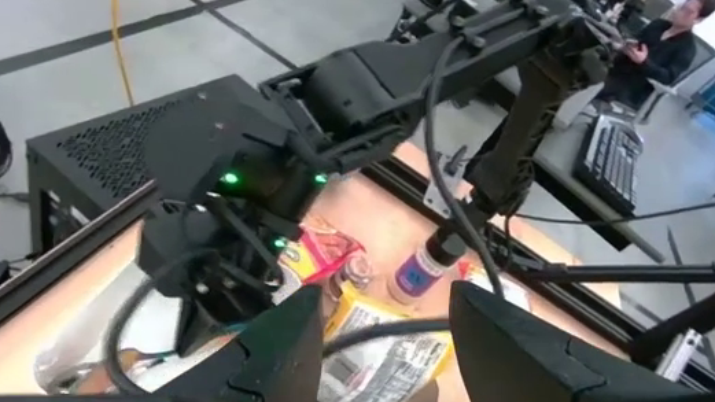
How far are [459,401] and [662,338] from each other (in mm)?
414

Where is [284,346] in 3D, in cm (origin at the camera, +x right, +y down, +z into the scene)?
(-1.2, 2.3, 7.0)

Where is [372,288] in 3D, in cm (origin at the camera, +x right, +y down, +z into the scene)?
(1.9, 11.5, 57.8)

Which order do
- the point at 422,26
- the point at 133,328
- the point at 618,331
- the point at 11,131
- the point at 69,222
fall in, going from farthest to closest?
1. the point at 11,131
2. the point at 422,26
3. the point at 69,222
4. the point at 618,331
5. the point at 133,328

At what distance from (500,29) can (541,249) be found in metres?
0.575

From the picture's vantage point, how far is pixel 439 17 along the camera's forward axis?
105.3cm

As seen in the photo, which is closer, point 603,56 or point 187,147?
point 187,147

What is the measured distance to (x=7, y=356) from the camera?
0.337m

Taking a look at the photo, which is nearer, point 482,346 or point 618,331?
point 482,346

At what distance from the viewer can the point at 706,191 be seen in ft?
12.045

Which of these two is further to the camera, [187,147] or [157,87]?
[157,87]

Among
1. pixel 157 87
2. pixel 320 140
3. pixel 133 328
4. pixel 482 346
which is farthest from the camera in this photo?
pixel 157 87

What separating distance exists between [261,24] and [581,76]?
279.7 cm

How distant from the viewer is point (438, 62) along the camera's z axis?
32.5cm

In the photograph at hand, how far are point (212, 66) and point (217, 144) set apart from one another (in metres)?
2.292

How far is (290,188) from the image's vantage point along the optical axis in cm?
31.3

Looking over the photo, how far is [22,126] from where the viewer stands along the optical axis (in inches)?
60.47

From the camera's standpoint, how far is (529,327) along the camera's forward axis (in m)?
0.078

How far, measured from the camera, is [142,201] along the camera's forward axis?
19.14 inches

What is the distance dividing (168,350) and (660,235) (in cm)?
392.6

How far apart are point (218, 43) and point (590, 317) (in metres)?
2.393

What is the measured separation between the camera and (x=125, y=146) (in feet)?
2.960

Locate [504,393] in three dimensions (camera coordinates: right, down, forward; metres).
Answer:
(0.026, 0.034, 0.077)
